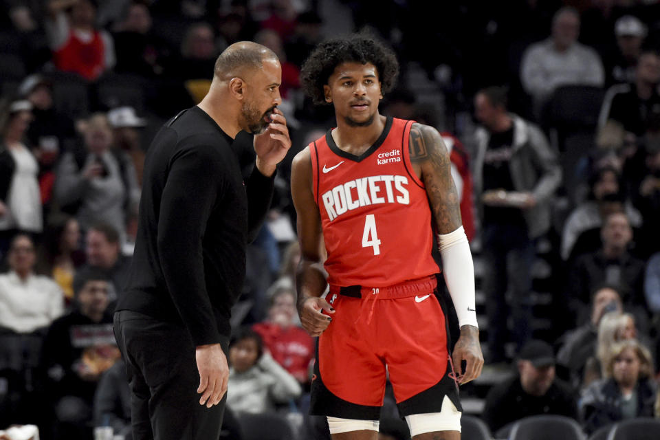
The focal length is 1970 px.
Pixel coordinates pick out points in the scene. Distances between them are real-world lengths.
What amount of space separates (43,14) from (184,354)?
15084 mm

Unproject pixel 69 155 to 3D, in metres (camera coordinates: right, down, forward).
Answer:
(-2.39, -0.60, 18.08)

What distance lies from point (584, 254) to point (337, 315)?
10065 mm

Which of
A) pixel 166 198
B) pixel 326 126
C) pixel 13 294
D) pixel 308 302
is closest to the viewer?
pixel 166 198

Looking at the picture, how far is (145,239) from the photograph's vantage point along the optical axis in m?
7.45

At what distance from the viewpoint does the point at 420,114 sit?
15.6m

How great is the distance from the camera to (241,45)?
25.0ft

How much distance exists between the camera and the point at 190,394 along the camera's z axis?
7.24 metres

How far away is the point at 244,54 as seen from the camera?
24.9 feet

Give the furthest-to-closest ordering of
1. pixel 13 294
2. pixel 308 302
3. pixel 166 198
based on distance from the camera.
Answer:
pixel 13 294, pixel 308 302, pixel 166 198

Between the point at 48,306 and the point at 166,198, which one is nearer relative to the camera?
the point at 166,198

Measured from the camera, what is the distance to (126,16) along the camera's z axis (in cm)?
2305

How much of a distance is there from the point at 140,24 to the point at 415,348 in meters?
14.6

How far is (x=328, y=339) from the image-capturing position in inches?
328

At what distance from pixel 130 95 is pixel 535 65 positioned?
457 centimetres

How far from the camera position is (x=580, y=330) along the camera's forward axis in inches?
659

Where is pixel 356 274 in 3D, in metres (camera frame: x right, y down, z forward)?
(0.11, 0.23, 8.21)

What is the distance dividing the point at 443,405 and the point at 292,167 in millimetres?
1433

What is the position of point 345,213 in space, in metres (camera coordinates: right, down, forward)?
(0.06, -0.03, 8.26)

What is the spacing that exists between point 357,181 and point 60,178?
9.99 m

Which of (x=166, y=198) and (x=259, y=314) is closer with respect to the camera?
(x=166, y=198)

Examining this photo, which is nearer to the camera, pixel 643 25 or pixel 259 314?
pixel 259 314

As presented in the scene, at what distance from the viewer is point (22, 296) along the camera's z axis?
1634cm
